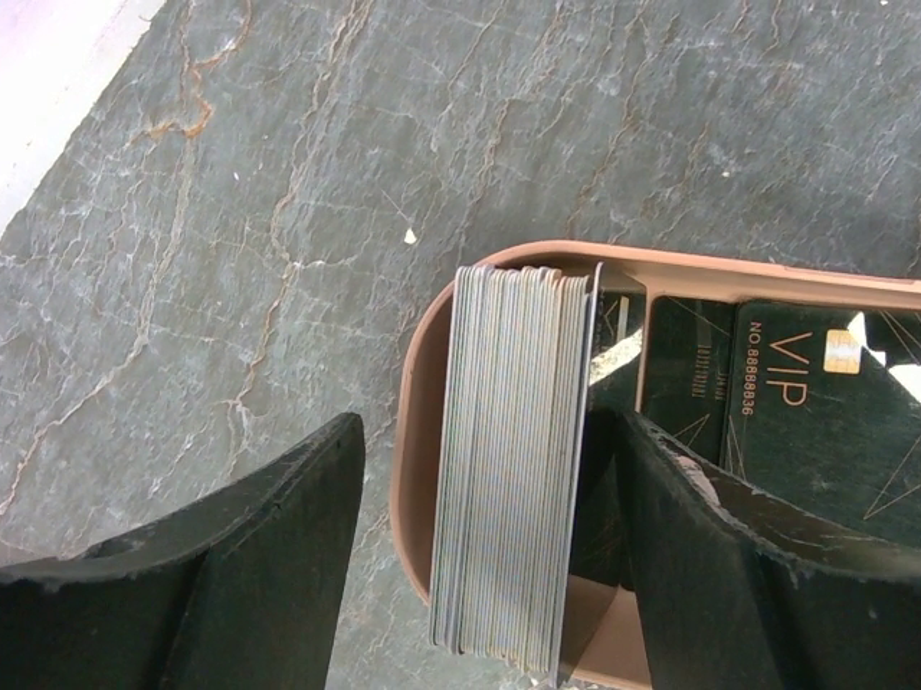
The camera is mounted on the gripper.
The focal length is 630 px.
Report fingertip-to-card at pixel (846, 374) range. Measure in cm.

9.4 centimeters

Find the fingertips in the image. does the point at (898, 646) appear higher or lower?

lower

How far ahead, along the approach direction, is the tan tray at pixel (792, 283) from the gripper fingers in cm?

2.1 centimeters

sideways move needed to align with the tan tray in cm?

7.1 centimeters right

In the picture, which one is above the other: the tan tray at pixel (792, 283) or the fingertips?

the tan tray at pixel (792, 283)

